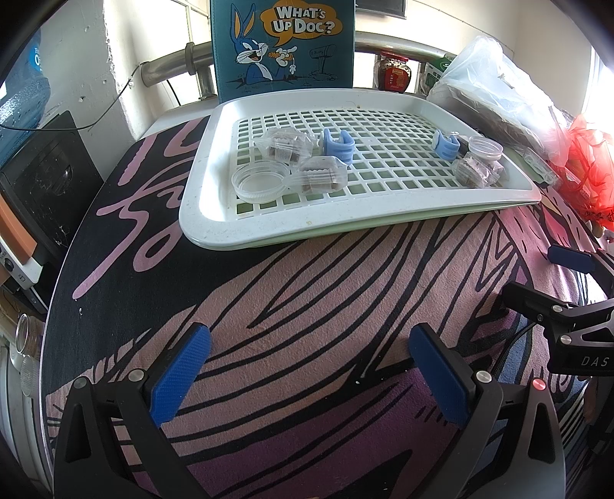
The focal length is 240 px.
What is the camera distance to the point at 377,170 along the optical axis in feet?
0.585

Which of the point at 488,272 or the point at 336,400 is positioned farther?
the point at 488,272

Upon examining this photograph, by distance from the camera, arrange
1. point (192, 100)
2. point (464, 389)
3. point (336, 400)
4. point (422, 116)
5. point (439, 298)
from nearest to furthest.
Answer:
point (464, 389) < point (336, 400) < point (439, 298) < point (422, 116) < point (192, 100)

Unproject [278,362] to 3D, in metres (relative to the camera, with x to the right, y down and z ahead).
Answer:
(-0.014, 0.050, 0.104)

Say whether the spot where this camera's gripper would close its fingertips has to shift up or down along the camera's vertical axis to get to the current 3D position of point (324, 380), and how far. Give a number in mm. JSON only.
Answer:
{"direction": "down", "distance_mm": 22}

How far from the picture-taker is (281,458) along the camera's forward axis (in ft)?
0.248

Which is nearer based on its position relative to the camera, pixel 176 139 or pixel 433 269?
pixel 433 269

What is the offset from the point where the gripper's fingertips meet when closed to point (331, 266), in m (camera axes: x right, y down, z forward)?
(0.014, -0.030, 0.007)

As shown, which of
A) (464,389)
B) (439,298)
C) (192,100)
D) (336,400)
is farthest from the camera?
(192,100)

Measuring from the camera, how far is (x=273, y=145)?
0.532 ft

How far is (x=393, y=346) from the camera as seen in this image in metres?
0.108

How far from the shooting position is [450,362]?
0.228 feet

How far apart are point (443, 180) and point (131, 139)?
0.491 metres

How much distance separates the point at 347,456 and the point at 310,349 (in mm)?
57

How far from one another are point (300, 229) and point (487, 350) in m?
0.127

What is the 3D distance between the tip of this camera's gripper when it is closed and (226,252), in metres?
0.065

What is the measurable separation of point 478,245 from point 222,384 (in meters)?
0.192

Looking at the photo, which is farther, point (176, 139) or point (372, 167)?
point (176, 139)

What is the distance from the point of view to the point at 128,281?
0.422ft

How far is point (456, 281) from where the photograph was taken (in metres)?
0.129

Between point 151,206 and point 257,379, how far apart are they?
0.561ft

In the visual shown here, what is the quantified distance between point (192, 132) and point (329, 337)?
306 millimetres

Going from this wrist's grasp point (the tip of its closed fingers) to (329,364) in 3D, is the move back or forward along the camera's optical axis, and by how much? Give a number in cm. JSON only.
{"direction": "back", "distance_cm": 2.7}

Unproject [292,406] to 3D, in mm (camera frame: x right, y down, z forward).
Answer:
(-7, 67, 92)

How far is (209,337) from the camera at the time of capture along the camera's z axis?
10.7cm

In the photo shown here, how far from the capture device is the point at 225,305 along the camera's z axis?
12.2 cm

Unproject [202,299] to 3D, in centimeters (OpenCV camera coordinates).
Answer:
(-6.0, 2.4, 12.3)
